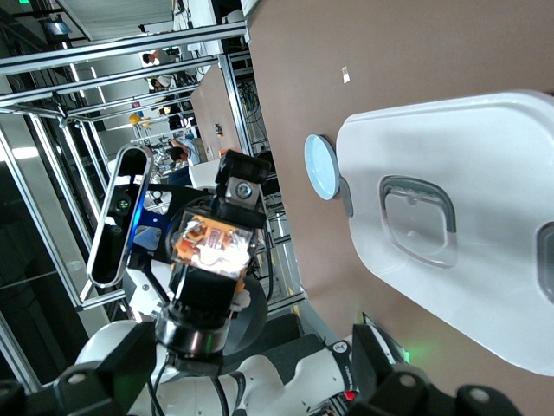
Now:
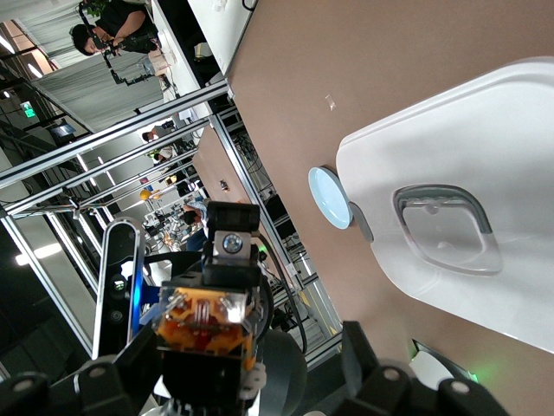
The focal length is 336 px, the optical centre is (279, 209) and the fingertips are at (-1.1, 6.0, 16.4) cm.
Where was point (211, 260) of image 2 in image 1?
[224, 200]
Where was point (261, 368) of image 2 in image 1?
[246, 294]
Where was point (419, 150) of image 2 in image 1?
[415, 145]
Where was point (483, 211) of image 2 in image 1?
[454, 212]
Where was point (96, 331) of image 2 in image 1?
[96, 240]
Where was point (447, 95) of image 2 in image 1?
[453, 103]
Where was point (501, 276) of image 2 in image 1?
[452, 270]
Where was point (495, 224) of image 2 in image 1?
[460, 226]
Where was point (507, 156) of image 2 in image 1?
[486, 170]
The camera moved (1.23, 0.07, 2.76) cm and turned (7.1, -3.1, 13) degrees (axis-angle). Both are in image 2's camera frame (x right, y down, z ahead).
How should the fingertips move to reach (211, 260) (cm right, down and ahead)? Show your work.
Match in image 1: (224, 200)
Lens distortion: small
Corrected for the turn = (224, 200) rotated by (-7.1, 3.1, -13) degrees = (246, 252)
Shift in x = 246 - 211 = 35 px
Pixels from centre = 246 - 279 = -33 px
Depth = (focal length × move right - pixels from centre × move ahead) / shift = (336 × 1.23 - (-33) × 2.76) / 35 = (413.28 - (-91.08)) / 35 = 504.36 / 35 = 14.4 cm
Right of the camera = (x - centre x) × depth / focal length = (211 - 279) × 14.4 / 336 = -2.9 cm
Down from the camera = (y - centre y) × depth / focal length = (260 - 209) × 14.4 / 336 = 2.2 cm
Offset = (right, down, depth) - fingertips = (-2.9, 2.2, 14.4) - (-1.1, 6.0, 16.4) = (-1.8, -3.8, -2.0) cm
If I closed now, would that point be between the fingertips? no
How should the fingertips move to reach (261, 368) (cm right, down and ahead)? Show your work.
Match in image 1: (246, 294)
Lens distortion: small
Corrected for the turn = (246, 294) rotated by (-7.1, 3.1, -13) degrees = (289, 343)
Shift in x = 289 - 261 = 28 px
Pixels from centre = 289 - 279 = 10 px
Depth = (focal length × move right - pixels from centre × move ahead) / shift = (336 × 1.23 - 10 × 2.76) / 28 = (413.28 - 27.6) / 28 = 385.68 / 28 = 13.8 cm
Right of the camera = (x - centre x) × depth / focal length = (261 - 279) × 13.8 / 336 = -0.7 cm
Down from the camera = (y - centre y) × depth / focal length = (368 - 209) × 13.8 / 336 = 6.5 cm
Offset = (right, down, depth) - fingertips = (-0.7, 6.5, 13.8) - (-1.1, 6.0, 16.4) = (0.4, 0.5, -2.6) cm
If I closed now, would that point be between the fingertips? maybe
